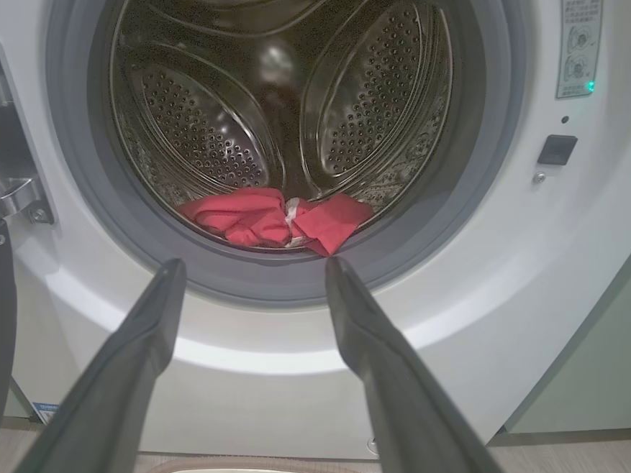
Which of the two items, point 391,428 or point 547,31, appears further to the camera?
point 547,31

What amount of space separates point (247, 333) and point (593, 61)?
37.4cm

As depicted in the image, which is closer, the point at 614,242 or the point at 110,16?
the point at 110,16

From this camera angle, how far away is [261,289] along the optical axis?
362mm

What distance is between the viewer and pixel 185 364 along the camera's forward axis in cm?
38.1

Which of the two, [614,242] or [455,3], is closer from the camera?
[455,3]

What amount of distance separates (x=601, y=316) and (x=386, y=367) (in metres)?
0.453

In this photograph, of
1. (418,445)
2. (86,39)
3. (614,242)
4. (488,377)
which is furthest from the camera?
(488,377)

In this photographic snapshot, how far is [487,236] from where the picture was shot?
0.341 meters

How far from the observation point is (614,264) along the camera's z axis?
34.7 cm

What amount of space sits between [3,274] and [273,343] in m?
0.268

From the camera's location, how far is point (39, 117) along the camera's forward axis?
0.245 m

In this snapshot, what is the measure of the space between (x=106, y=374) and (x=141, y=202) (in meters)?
0.310

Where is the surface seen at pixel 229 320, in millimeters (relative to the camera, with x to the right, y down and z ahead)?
(-93, 92, 376)

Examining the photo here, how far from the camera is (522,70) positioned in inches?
10.38

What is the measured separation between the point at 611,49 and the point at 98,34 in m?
0.351

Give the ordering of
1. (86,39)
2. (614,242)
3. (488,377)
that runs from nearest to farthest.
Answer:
(86,39) → (614,242) → (488,377)

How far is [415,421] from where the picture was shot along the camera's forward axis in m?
0.063

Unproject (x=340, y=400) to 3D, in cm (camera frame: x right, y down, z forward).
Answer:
(3.1, 20.4, 43.9)

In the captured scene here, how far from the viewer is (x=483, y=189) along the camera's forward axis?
31.2 cm

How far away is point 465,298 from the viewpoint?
0.371 metres

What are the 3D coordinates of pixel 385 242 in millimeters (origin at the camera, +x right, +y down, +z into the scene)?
(68, 6, 360)

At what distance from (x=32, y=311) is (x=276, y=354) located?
268mm
